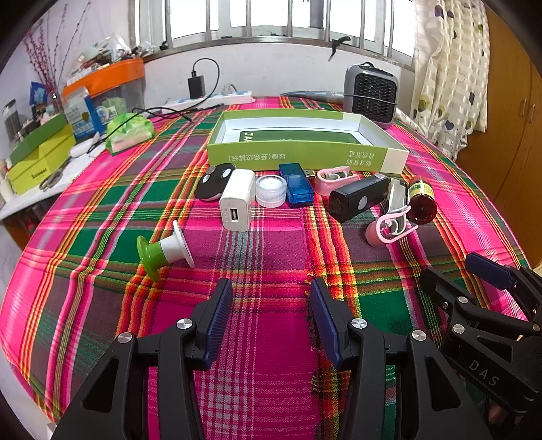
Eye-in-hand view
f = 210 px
Q1. How much distance separates the camera from the surface at (268, 324)?
A1. Seen from the camera, the surface at (268, 324) lies at a depth of 110 millimeters.

Q2. Which one is less deep in the scene, the surface at (231, 129) or the surface at (165, 108)?
A2. Measured from the camera, the closer of the surface at (231, 129) and the surface at (165, 108) is the surface at (231, 129).

Q3. In terms of depth, which comes first from the camera: the surface at (190, 150) or the surface at (286, 325)?
A3. Between the surface at (190, 150) and the surface at (286, 325), the lens is nearest to the surface at (286, 325).

Q4. Can you tell how far the surface at (126, 250) is from the camera?
A4. The camera depth at the surface at (126, 250) is 144 millimeters.

Q5. If you measured straight from the surface at (190, 150) to the surface at (231, 129) with a ruler, what would you get?
A5. The segment joining the surface at (190, 150) and the surface at (231, 129) has a length of 84 millimeters.

Q6. At what distance from the camera does the surface at (194, 319) appear?
A6. The camera depth at the surface at (194, 319) is 78 millimeters.

